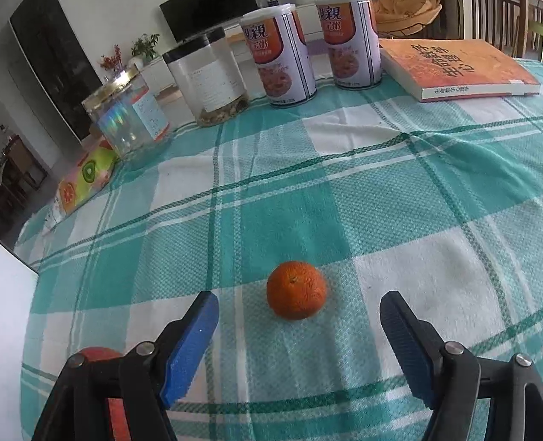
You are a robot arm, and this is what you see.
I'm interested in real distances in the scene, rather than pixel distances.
[INFO] point (98, 208) → point (289, 325) length: 308 mm.
[INFO] line length point (304, 17) to point (456, 413): 2625 mm.
[INFO] point (251, 83) distance from point (393, 418): 383 mm.
[INFO] point (281, 422) or point (289, 325) in front: Point (281, 422).
[INFO] point (456, 413)-point (393, 418) closer to camera: Point (456, 413).
[INFO] lens-to-point (251, 83) distance: 330 mm.
[INFO] lens-to-point (98, 208) distance: 306 mm.
[INFO] point (304, 17) camera range: 1855 mm.
